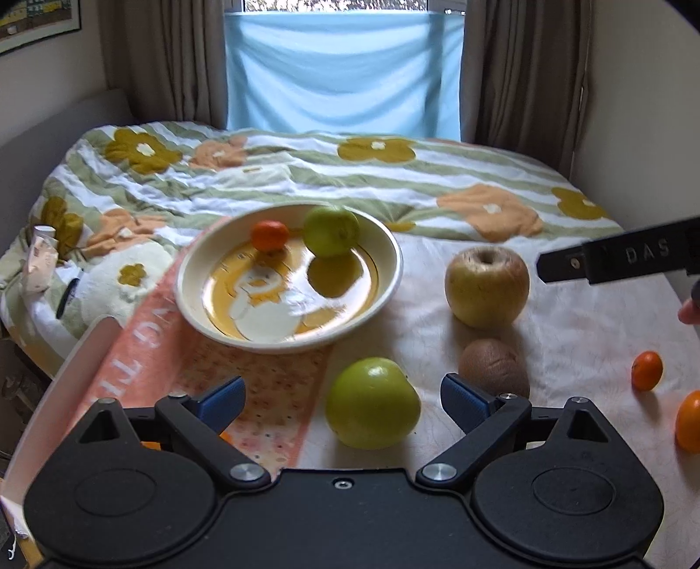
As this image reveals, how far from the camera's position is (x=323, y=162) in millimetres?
977

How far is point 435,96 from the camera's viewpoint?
1289 mm

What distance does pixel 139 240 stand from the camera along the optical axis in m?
0.72

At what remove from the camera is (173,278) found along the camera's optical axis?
0.30 meters

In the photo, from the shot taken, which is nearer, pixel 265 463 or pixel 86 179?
pixel 265 463

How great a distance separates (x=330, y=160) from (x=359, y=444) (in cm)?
97.6

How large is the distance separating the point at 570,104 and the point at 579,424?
1593mm

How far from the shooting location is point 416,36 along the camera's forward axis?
1086 millimetres

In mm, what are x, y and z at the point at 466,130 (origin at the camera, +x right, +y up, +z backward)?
(580, 817, -1299)

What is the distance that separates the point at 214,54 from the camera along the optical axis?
3.622 feet

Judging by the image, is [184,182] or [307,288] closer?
[307,288]

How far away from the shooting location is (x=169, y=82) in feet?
3.68

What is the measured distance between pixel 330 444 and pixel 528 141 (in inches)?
61.94

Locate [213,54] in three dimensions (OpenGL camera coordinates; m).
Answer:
(-0.604, 1.168, -1.100)

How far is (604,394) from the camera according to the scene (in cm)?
20.7

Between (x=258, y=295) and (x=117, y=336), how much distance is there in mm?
142

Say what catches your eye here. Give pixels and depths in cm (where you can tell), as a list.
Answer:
- large green apple [372, 403]: 16.4 cm
- orange [689, 420]
- yellowish apple [487, 287]: 23.2 cm
- cream bowl [385, 245]: 30.2 cm
- small tangerine [269, 234]: 31.6 cm
- brown kiwi [493, 367]: 20.0 cm

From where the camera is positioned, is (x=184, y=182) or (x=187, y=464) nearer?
(x=187, y=464)
